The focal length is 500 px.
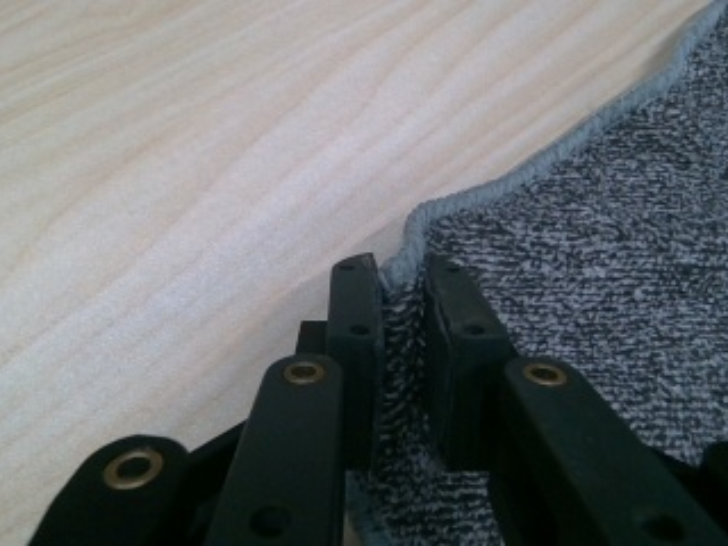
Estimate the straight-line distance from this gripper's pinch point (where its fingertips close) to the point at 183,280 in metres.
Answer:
0.050

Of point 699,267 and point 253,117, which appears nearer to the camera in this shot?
point 699,267

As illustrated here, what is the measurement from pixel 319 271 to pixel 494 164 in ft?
0.182

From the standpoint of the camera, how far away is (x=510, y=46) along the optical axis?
0.149m

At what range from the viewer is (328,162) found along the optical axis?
13.0 centimetres

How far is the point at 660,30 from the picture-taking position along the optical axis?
0.510ft

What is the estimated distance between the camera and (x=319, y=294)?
0.384ft

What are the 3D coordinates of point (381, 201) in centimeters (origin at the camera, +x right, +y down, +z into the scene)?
(0.4, -1.8, 12.7)

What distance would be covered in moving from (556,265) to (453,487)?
1.89 inches

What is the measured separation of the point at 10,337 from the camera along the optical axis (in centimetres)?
10.8

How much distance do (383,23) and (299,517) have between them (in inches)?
5.56

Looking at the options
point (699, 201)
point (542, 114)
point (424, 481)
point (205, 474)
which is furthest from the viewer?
point (542, 114)

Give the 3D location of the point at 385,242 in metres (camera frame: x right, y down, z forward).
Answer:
(0.005, -0.007, 0.119)

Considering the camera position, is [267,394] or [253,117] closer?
[267,394]

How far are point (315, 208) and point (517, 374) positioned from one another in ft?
0.230

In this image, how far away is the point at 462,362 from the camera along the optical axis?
0.250 ft

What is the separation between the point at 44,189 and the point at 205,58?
57mm

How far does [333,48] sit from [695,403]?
12.5 centimetres

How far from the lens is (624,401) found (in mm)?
93

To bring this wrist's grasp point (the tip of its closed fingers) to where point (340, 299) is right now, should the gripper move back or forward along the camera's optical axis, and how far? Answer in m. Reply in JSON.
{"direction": "back", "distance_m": 0.028}

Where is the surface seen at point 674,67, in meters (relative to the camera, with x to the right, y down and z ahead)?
(0.086, -0.057, 0.138)

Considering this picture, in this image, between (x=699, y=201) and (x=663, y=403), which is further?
(x=699, y=201)

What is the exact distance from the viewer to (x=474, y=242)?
103 mm

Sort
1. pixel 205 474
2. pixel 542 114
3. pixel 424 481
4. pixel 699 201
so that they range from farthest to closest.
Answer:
pixel 542 114
pixel 699 201
pixel 424 481
pixel 205 474

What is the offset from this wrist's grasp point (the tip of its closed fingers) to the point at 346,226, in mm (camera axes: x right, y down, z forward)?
(-11, -19, 10)

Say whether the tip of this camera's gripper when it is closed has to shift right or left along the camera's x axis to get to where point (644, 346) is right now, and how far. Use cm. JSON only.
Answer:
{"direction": "right", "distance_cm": 4.8}

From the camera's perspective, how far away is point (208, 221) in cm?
12.2
